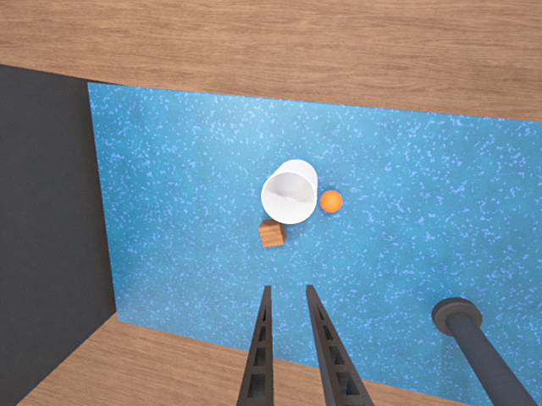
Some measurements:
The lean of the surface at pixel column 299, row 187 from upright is 90°.
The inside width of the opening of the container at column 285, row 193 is 3.4in.
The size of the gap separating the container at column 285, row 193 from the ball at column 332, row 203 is 0.6in.
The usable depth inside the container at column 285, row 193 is 4.8in.
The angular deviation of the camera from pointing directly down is 21°.
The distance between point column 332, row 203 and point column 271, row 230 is 5.3in.
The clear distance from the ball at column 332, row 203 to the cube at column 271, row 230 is 3.5in.
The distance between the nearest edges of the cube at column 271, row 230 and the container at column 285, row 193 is 1.7in.
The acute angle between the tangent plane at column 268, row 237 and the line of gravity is 90°.
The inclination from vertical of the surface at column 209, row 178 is 90°.
